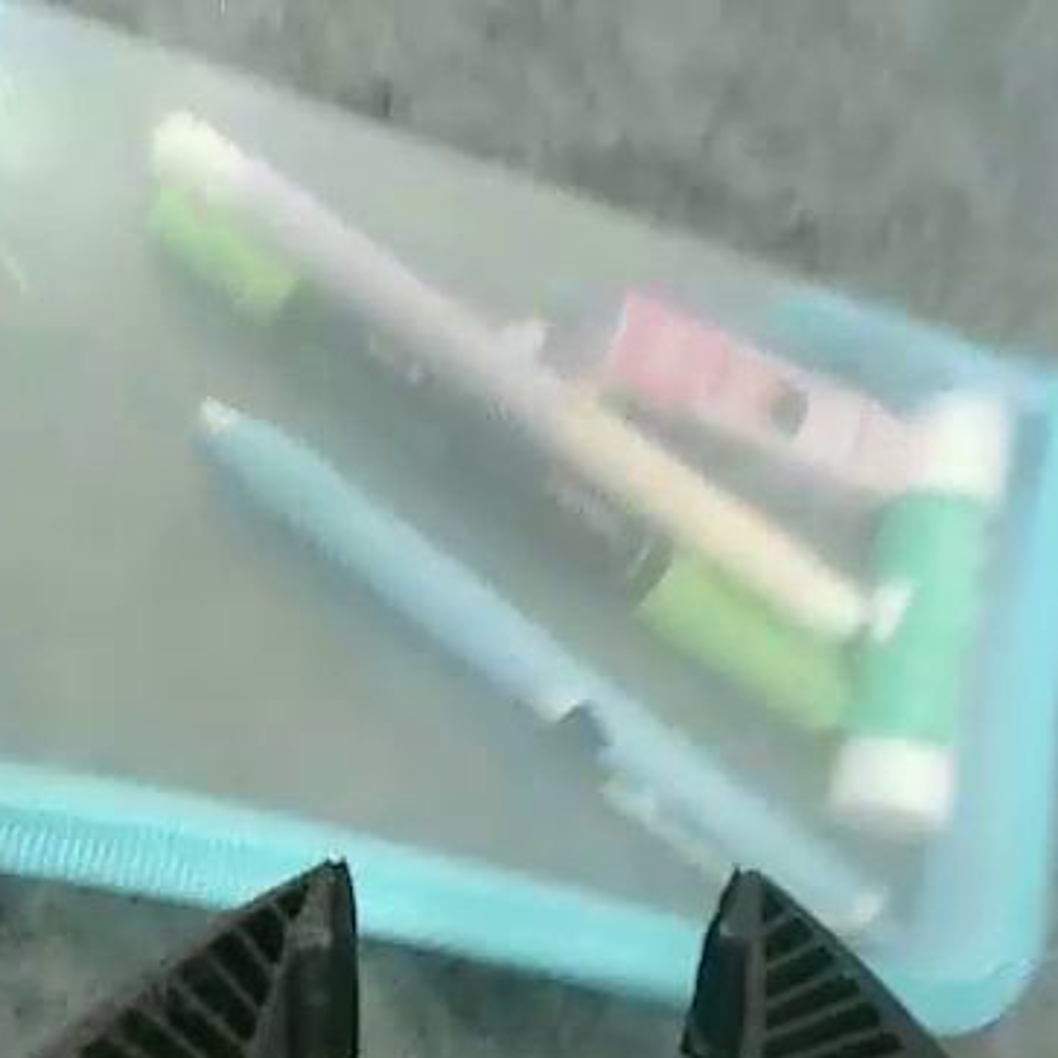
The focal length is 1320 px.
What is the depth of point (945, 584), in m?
0.248
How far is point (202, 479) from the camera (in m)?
0.213
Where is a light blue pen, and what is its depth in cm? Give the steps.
Position in the image: (663, 785)
Opposite edges: (201, 426), (856, 928)
Apparent size = sqrt((856 - 201)^2 + (928 - 426)^2) = 825 px
Real size: about 13.9 cm
Distance = focal length * real size / apparent size = 1320 * 13.9 / 825 = 22.2 cm
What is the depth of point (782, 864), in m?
0.225
